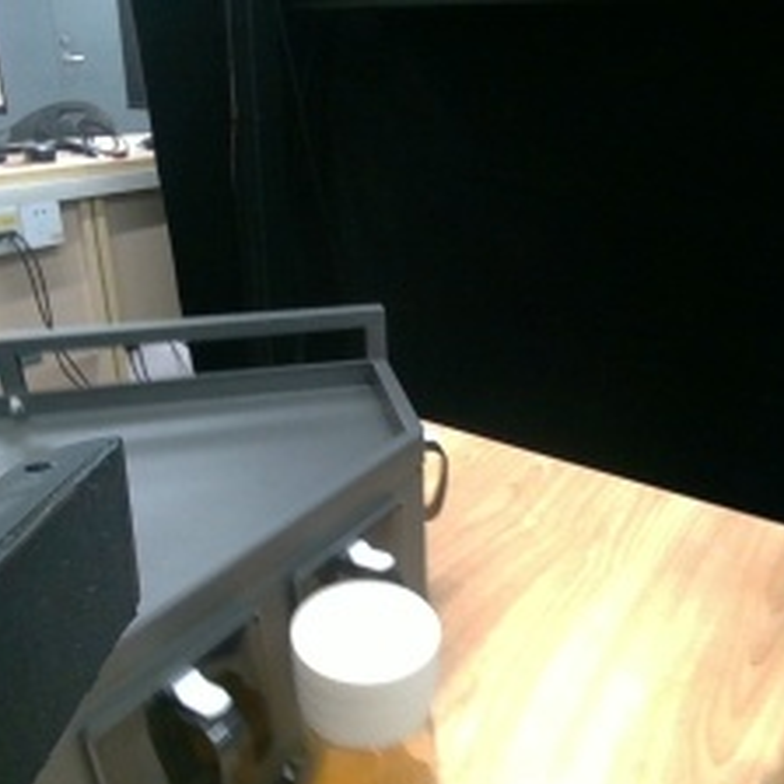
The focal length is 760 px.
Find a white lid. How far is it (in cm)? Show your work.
Position in the image: (362, 628)
Edge pixels: (365, 582), (365, 747)
Apparent size = 747 - 582 = 165 px
Real size ~ 5.8 cm
Depth = focal length * real size / apparent size = 760 * 5.8 / 165 = 26.7 cm
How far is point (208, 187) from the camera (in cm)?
149.5
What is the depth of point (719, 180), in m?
0.99
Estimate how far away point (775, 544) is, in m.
0.56
